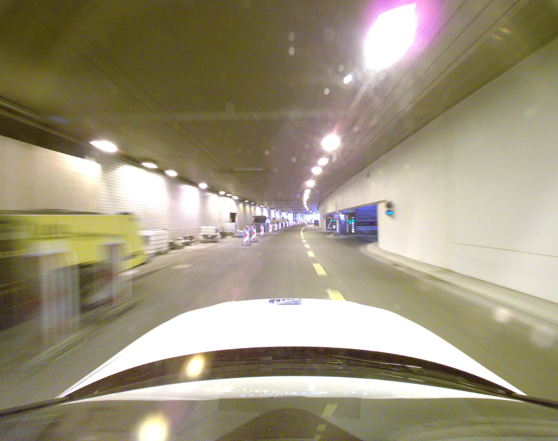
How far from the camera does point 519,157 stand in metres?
3.95

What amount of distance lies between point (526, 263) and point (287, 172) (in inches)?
411

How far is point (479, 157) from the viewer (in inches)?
187

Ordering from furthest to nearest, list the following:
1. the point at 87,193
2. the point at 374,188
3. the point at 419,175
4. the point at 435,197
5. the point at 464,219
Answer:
the point at 374,188, the point at 87,193, the point at 419,175, the point at 435,197, the point at 464,219

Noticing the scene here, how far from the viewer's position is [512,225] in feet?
13.5

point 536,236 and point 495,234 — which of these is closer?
point 536,236

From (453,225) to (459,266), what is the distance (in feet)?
3.40

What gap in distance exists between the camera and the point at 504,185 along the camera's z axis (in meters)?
4.24

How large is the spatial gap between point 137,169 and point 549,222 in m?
13.6

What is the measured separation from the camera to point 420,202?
696 cm

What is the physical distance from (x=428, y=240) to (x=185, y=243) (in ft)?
41.1

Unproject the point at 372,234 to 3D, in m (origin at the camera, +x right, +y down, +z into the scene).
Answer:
(8.29, 1.37, 19.32)

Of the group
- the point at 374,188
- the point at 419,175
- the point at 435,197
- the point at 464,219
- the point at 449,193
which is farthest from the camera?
the point at 374,188

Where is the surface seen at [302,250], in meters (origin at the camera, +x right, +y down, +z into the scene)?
(0.99, 1.57, 10.72)

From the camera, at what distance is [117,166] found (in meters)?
9.04

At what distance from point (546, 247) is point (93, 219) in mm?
8160

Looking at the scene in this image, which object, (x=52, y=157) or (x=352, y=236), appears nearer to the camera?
(x=52, y=157)

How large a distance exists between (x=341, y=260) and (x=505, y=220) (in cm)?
467

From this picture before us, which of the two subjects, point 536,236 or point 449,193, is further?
point 449,193

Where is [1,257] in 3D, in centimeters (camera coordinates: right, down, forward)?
(-365, 49, 271)

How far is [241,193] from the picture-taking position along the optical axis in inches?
880

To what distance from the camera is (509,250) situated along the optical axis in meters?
4.17

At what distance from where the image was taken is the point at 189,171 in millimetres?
12210
